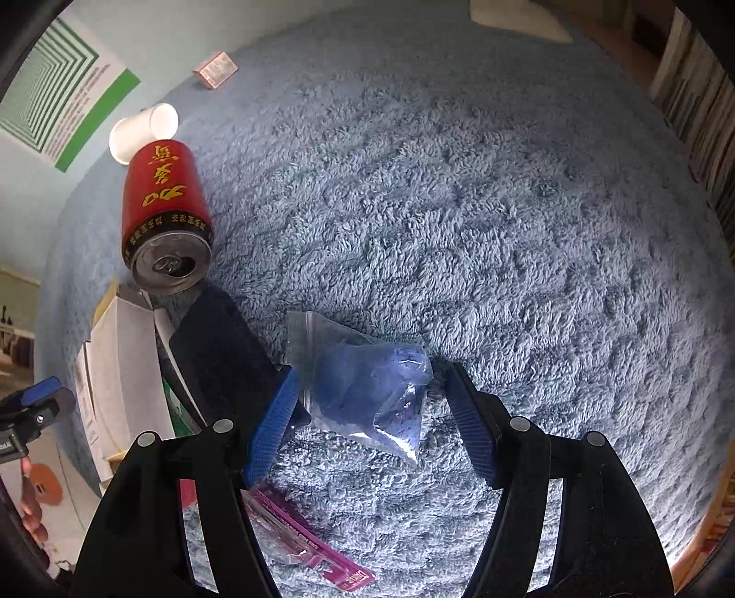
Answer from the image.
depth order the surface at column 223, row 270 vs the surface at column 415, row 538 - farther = surface at column 223, row 270
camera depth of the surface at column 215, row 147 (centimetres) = 20
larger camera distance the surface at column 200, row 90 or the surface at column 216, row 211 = surface at column 200, row 90
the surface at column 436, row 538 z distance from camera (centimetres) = 12
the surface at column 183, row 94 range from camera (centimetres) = 26
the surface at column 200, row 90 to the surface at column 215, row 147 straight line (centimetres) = 17
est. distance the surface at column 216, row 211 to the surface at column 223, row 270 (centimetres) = 5
